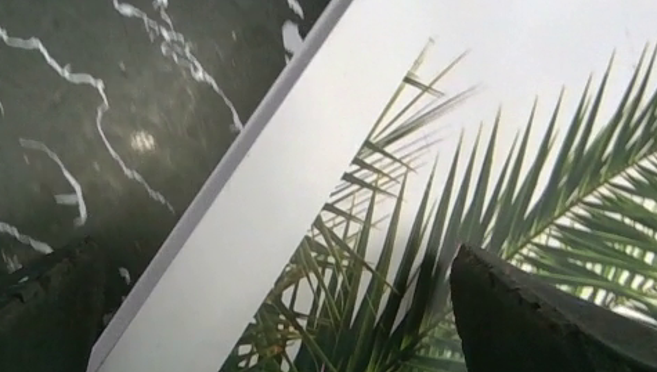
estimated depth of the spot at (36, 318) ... 10.4 centimeters.
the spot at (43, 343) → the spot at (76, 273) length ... 2.0 centimeters.
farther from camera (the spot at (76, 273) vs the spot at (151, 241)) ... The spot at (151, 241).
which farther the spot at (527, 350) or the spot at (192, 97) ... The spot at (192, 97).
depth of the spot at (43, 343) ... 10.8 centimeters.
